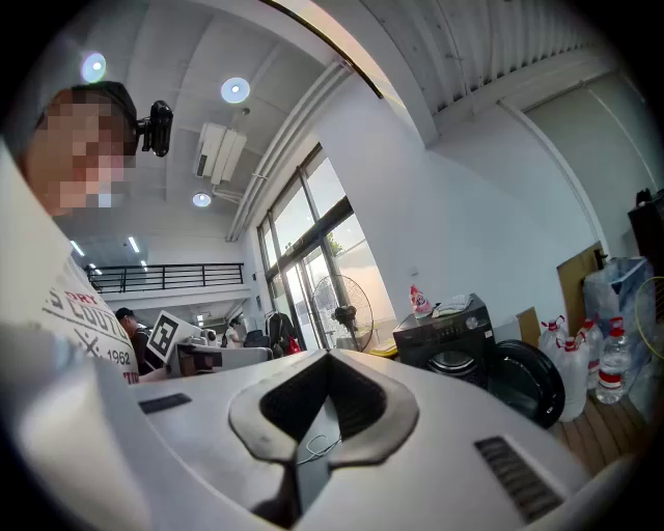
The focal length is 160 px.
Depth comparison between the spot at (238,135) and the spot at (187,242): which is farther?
The spot at (187,242).

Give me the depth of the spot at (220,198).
Around 3.92 metres.

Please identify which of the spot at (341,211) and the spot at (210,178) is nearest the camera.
The spot at (341,211).

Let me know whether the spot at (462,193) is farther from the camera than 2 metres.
No.

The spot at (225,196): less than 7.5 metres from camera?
Yes.

